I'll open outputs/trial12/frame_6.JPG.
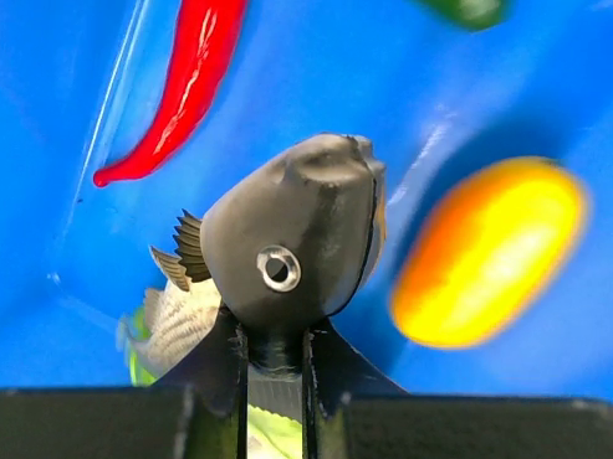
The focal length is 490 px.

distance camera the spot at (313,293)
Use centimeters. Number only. 9.9
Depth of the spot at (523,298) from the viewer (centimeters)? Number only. 23.2
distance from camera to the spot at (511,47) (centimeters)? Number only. 22.8
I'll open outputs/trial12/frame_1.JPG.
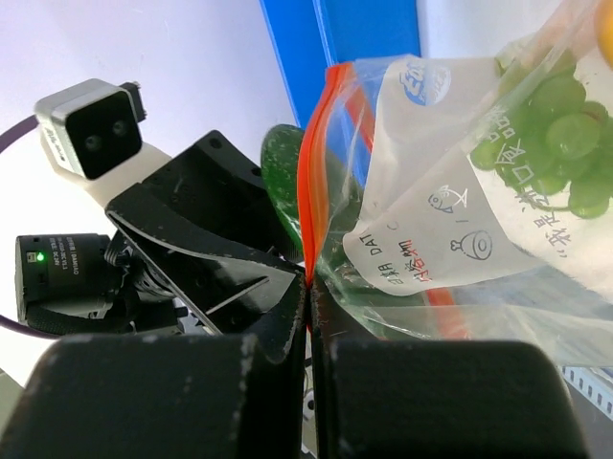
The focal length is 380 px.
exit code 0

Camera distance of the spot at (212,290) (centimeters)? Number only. 21.6
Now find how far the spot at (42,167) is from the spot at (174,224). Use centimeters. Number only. 64.9
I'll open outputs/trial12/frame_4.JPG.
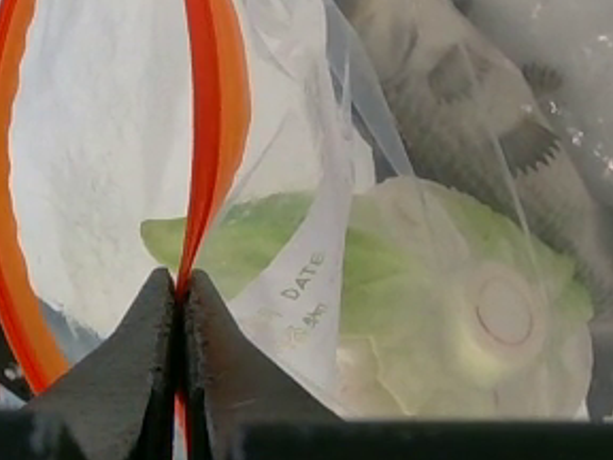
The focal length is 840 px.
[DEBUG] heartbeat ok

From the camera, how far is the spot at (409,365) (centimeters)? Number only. 26.2
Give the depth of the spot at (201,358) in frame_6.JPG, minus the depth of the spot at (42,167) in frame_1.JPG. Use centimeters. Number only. -59.0
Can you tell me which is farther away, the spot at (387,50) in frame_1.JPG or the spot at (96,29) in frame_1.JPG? spot at (96,29) in frame_1.JPG
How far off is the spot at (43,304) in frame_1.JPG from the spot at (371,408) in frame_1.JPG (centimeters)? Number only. 28.2
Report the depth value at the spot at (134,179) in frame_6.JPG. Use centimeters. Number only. 28.5
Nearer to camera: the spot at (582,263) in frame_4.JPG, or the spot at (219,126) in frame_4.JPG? spot at (219,126) in frame_4.JPG
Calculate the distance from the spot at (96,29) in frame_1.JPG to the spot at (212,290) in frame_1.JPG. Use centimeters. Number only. 63.1
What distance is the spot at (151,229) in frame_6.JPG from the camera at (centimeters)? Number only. 30.5
